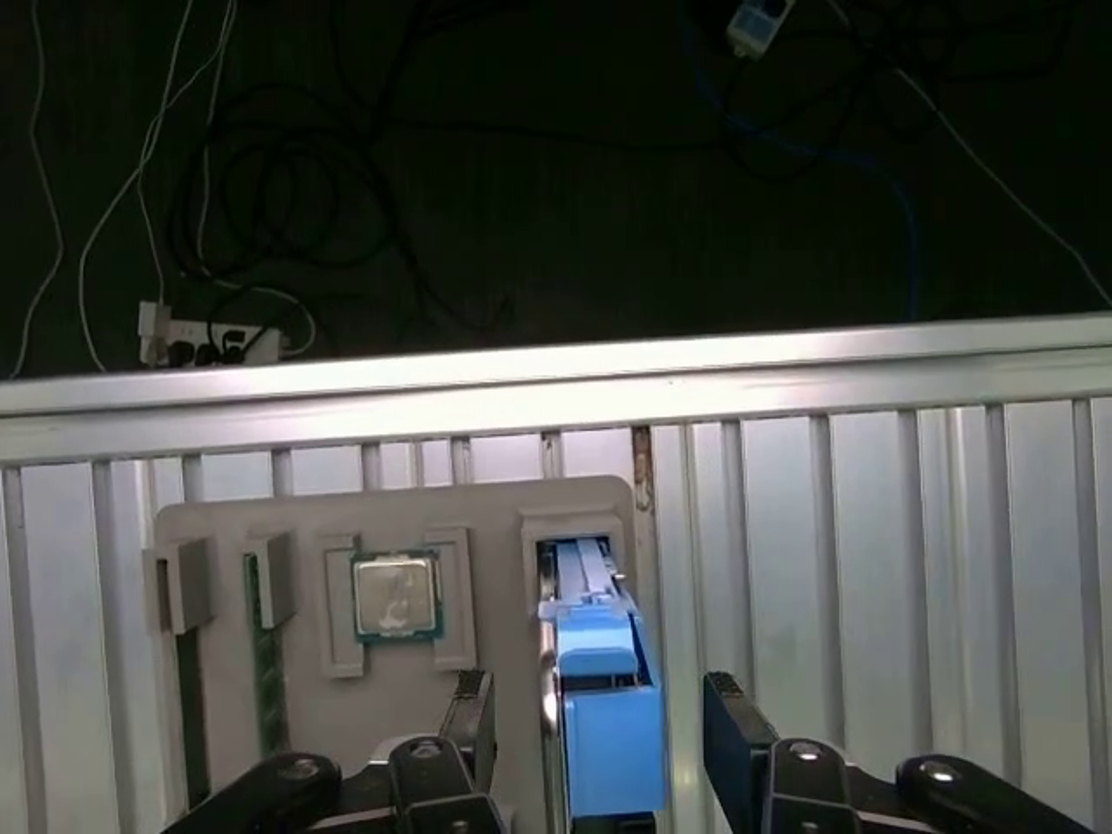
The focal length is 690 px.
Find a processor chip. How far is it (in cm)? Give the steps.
Position in the image: (395, 582)
Opposite edges: (393, 553), (398, 638)
Size in the image = √((398 − 393)² + (638 − 553)²) = 85 px
Real size ≈ 3.6 cm
Depth = focal length × real size / size in the image = 690 × 3.6 / 85 = 29.2 cm
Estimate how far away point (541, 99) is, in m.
1.128
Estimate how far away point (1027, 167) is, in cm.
114.6
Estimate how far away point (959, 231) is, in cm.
114.6
